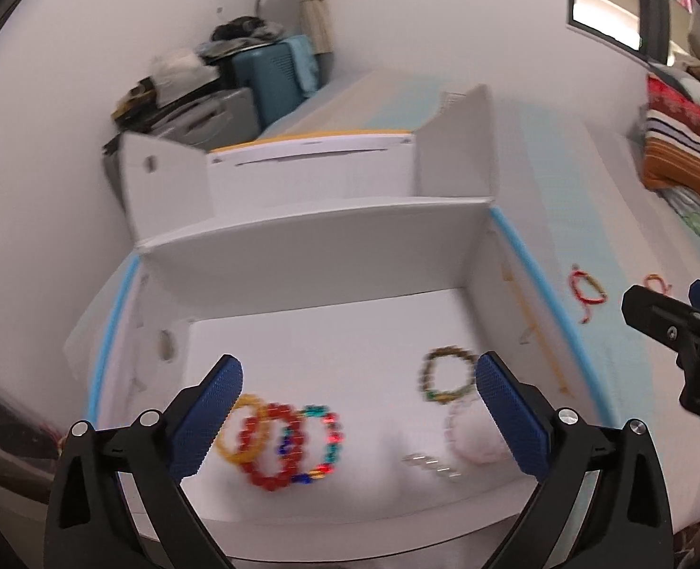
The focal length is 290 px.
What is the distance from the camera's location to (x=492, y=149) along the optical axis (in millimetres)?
225

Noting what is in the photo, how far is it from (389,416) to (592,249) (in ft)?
1.409

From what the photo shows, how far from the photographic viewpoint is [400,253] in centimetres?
27.3

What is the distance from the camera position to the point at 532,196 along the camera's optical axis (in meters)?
0.463

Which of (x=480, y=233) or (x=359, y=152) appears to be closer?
(x=480, y=233)

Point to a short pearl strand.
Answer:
[431,465]

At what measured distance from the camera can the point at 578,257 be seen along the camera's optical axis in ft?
1.143

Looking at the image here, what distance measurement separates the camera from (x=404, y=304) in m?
0.314

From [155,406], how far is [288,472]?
134mm

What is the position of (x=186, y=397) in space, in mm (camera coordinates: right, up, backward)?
(-52, -36, -77)

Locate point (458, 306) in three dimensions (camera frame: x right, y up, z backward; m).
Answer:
(0.120, -0.025, -0.306)

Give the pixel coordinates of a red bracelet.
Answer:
(270, 446)

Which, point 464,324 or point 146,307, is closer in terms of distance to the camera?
point 146,307

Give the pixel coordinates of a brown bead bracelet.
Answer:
[448,375]

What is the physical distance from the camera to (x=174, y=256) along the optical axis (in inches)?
9.28

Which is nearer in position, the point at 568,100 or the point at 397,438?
the point at 397,438

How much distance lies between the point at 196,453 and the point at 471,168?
1.042 feet

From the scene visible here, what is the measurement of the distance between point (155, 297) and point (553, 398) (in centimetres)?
35.8

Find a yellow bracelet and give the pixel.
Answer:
(240, 434)

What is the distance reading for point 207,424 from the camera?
78 millimetres

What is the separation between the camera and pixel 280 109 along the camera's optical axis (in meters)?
0.839

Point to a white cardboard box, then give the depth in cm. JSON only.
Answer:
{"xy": [313, 233], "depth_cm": 24.4}

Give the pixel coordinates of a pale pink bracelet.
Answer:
(472, 434)
